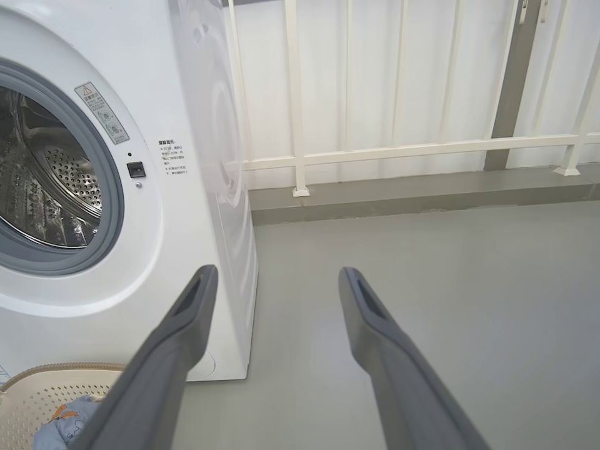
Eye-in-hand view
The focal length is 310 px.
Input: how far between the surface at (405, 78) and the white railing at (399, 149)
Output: The white railing at (399, 149) lies at a distance from the surface at (405, 78) of about 259 millimetres.
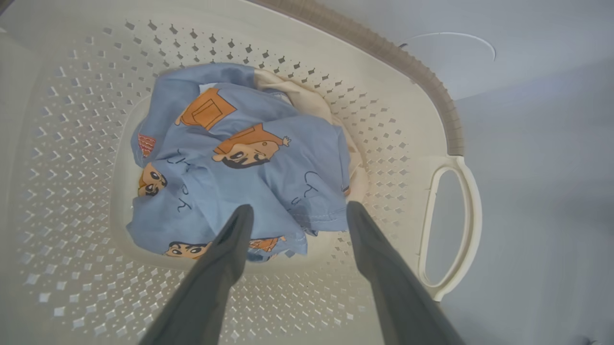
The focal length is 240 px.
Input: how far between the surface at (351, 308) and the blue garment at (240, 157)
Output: The blue garment at (240, 157) lies at a distance from the surface at (351, 308) of about 158 millimetres.
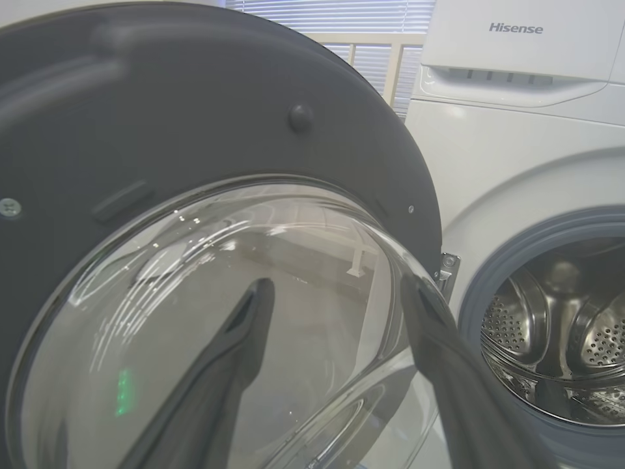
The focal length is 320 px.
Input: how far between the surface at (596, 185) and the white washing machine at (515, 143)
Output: The white washing machine at (515, 143) lies at a distance from the surface at (596, 185) of about 91 millimetres.
